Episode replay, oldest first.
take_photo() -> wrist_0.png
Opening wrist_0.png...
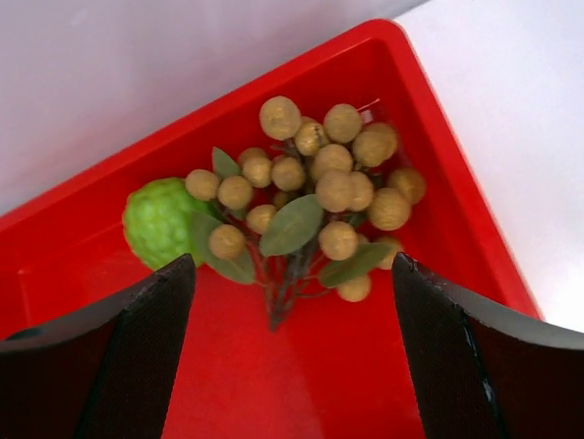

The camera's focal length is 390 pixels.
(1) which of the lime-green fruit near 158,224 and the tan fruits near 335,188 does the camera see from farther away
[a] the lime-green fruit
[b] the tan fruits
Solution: a
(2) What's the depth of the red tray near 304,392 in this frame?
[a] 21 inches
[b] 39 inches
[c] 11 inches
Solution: c
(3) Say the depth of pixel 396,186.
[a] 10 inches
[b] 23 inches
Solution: a
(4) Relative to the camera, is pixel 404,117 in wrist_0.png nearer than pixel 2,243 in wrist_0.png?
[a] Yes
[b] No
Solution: a
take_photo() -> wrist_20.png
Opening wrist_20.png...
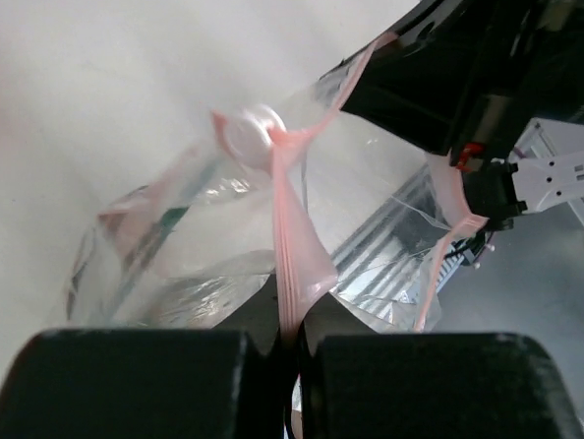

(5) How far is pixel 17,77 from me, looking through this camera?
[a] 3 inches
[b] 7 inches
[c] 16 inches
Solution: c
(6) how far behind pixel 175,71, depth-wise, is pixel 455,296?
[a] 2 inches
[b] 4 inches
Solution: b
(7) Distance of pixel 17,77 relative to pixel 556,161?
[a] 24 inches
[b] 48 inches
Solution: a
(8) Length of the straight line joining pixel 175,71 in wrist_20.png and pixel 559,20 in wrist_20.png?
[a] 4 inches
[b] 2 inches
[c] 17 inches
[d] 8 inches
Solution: c
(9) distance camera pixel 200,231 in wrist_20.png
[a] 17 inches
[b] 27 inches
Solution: a
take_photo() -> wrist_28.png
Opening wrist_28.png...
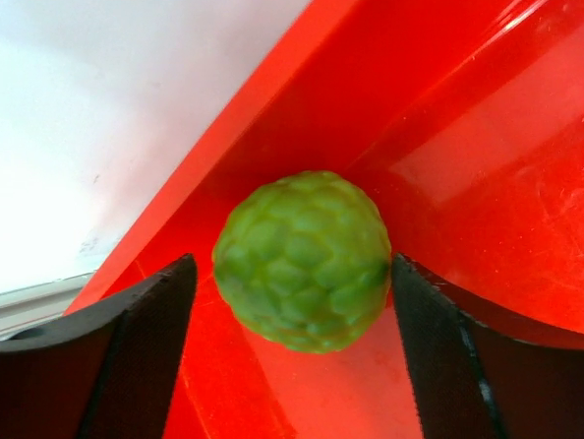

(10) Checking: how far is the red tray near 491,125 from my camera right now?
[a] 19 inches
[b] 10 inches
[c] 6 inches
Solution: c
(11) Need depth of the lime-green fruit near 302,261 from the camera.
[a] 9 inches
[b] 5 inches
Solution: b
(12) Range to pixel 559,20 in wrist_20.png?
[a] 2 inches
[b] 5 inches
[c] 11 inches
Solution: b
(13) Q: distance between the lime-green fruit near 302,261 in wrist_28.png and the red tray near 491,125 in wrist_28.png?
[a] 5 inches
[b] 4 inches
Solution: b
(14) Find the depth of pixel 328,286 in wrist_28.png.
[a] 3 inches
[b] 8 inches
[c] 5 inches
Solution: c
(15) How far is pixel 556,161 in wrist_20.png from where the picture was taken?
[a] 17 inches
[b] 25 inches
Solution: a
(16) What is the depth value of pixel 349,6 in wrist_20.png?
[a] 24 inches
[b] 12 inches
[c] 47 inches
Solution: a
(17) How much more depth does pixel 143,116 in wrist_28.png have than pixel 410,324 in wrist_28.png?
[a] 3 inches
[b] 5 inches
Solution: a
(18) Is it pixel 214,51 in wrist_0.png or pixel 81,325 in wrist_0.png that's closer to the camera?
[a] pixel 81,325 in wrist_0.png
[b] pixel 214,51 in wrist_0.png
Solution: a
